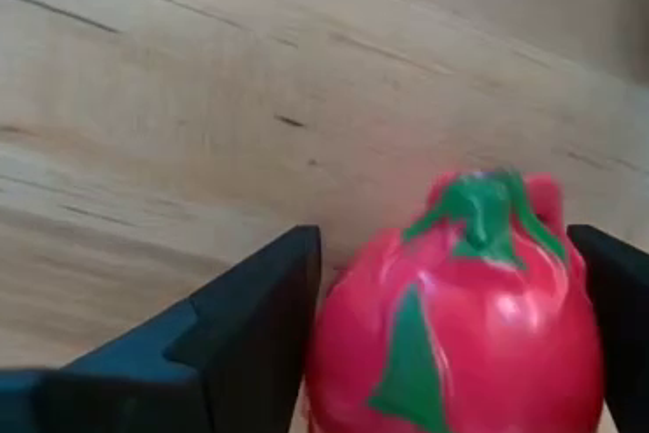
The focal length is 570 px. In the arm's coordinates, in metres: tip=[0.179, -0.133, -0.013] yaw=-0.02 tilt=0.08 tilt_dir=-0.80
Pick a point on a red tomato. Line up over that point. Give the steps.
Red tomato: at (455, 379)
Going straight down, the gripper lands at: (448, 251)
Offset right in the image: about -0.004 m
Offset up in the image: about 0.005 m (measured parallel to the ground, though from here the point appears below the landing spot)
Image right, in the arm's axes = (cos(yaw), sin(yaw)) = (cos(-0.02), sin(-0.02)) = (1.000, -0.020)
Image up, in the arm's axes = (-sin(yaw), cos(yaw)) = (0.020, 1.000)
Move = offset right * image right + offset up * image up = -0.004 * (1.000, -0.020) + 0.005 * (0.020, 1.000) = (-0.004, 0.005) m
Target = tip + move = (0.179, -0.133) + (-0.004, 0.005) = (0.175, -0.128) m
Distance to move = sqrt((-0.004)^2 + 0.005^2) = 0.006 m
Lined up to begin with (within 0.02 m)? 0.006 < 0.02, so yes
